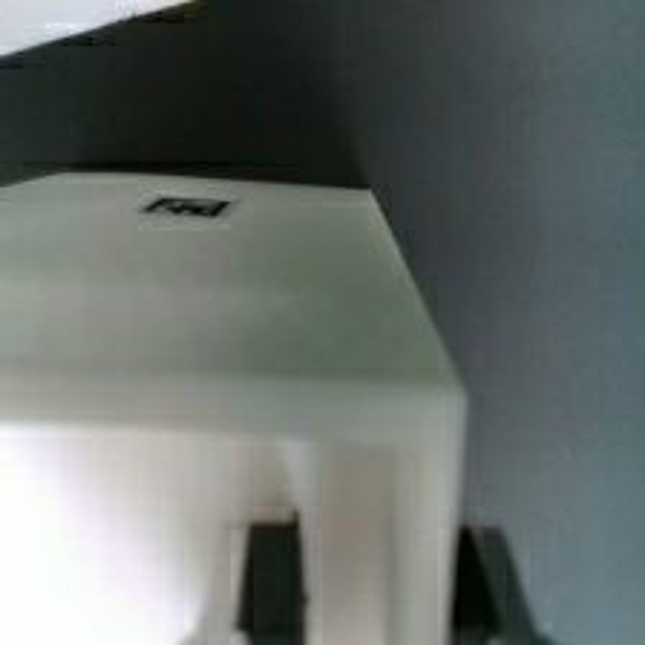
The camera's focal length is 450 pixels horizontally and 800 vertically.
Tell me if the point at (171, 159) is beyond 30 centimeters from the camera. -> no
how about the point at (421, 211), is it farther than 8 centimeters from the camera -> yes
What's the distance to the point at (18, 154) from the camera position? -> 16.9 centimeters
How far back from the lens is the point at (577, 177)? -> 17.2 centimeters
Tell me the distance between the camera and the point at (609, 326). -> 18.0 centimeters
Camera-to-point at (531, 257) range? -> 17.6 centimeters
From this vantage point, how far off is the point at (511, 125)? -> 16.9 centimeters
